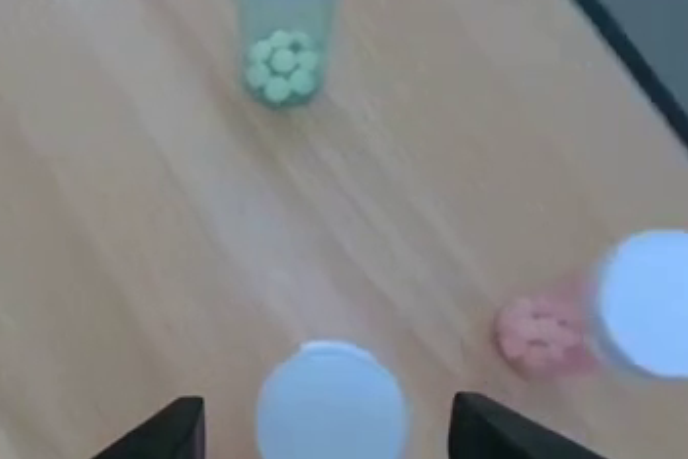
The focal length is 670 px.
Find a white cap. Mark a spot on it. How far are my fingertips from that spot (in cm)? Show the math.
Where the fingertips would meet: at (331, 424), depth: about 10.9 cm
White cap: at (332, 408), depth: about 11.2 cm
Forward = object depth - fingertip depth = 11.2 - 10.9 = 0.3 cm
Right of the fingertips: about 0.1 cm
Down from the fingertips: about -0.2 cm
Total distance = sqrt(forward^2 + right^2 + down^2) = sqrt(0.3^2 + 0.1^2 + (-0.2)^2) = 0.4 cm
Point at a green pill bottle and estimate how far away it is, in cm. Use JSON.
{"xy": [291, 23], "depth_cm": 14.5}
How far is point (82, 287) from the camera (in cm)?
17.6
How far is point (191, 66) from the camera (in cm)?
18.4
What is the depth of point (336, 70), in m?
0.184
